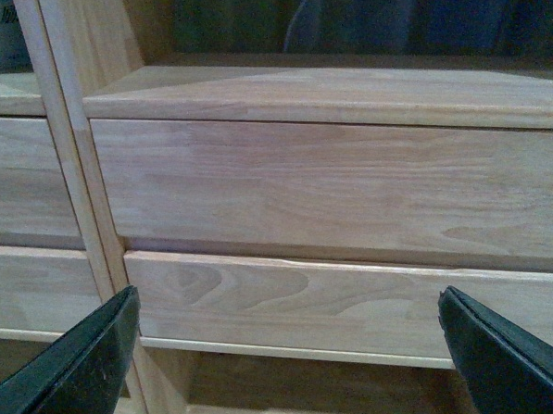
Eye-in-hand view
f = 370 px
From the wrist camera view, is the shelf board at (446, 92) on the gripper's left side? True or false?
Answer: false
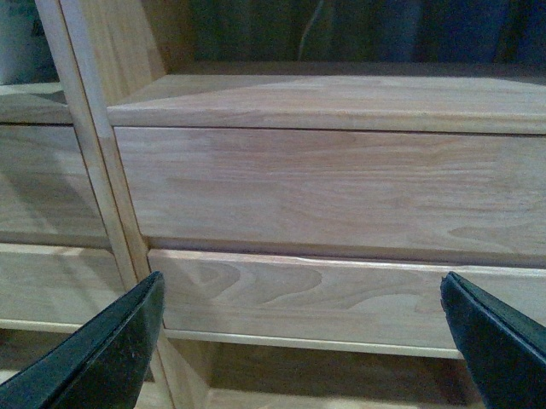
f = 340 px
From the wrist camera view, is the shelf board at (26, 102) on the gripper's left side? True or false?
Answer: true
